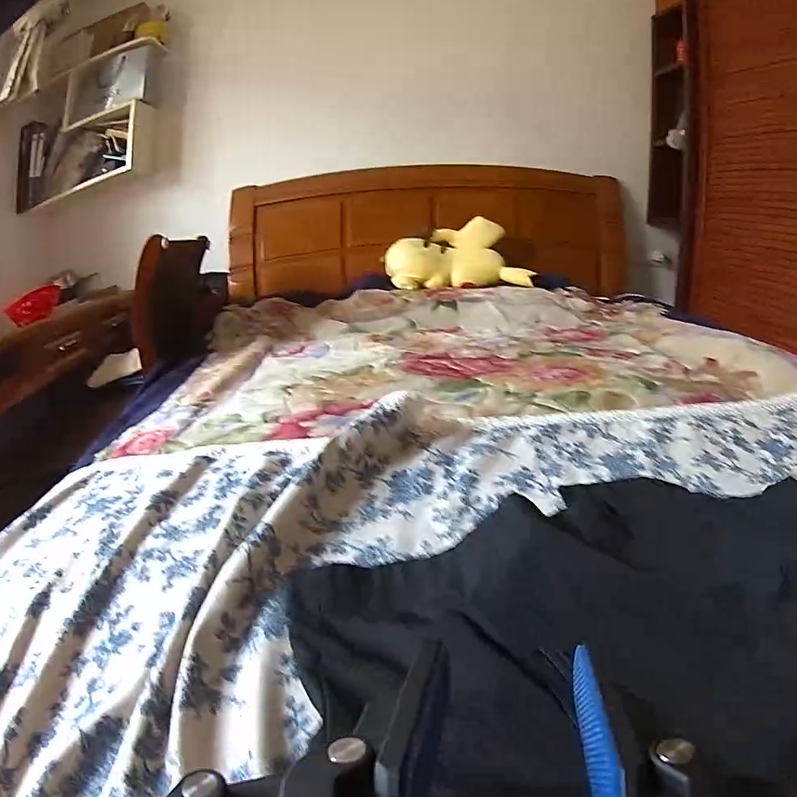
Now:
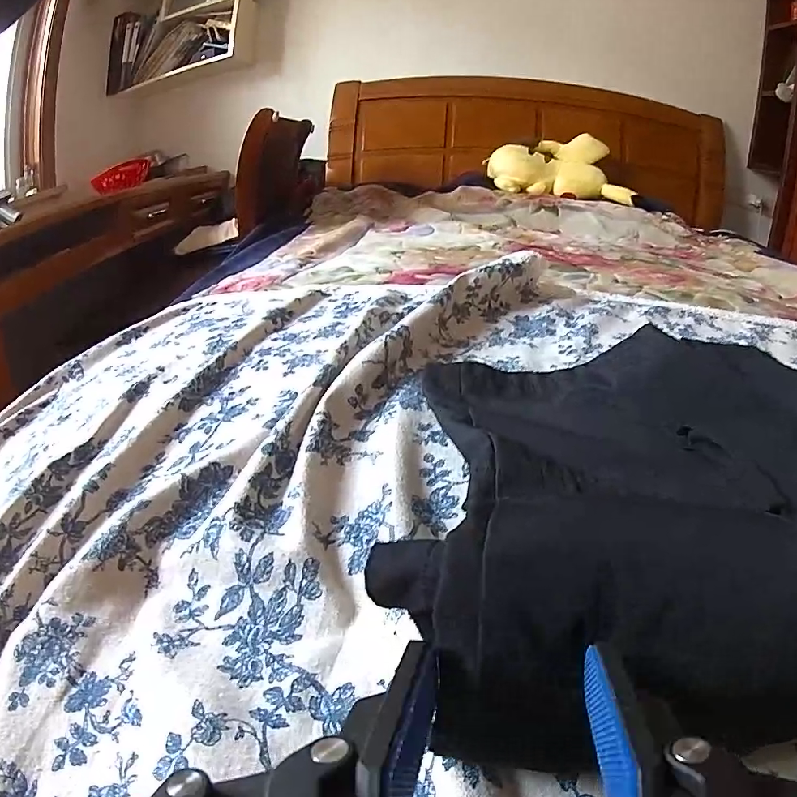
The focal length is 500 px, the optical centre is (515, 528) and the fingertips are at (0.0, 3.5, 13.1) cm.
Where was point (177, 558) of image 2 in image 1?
out of view
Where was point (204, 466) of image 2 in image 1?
[97, 720]
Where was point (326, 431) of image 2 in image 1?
[196, 678]
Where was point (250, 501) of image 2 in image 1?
[137, 768]
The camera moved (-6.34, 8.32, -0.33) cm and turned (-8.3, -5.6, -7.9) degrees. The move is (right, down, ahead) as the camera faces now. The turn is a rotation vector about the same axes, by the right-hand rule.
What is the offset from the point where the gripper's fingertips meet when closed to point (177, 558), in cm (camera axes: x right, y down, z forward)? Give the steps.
Match in image 1: out of view, so can't triangulate
Depth by eye ≈ 19.8 cm
Right of the camera ≈ -16.1 cm
Down from the camera ≈ 1.4 cm
From the fingertips = (right, down, depth) - fingertips = (-16.1, 1.4, 19.8) - (0.0, 3.5, 13.1) = (-16.1, -2.1, 6.7) cm
Between the fingers? no
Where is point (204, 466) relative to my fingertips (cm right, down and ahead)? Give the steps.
Match in image 1: (97, 720)
Lens distortion: too large to triangulate
Depth by eye ≈ 24.0 cm
Right of the camera ≈ -17.4 cm
Down from the camera ≈ -3.5 cm
From the fingertips = (right, down, depth) - fingertips = (-17.4, -3.5, 24.0) - (0.0, 3.5, 13.1) = (-17.4, -7.0, 10.9) cm
Between the fingers? no
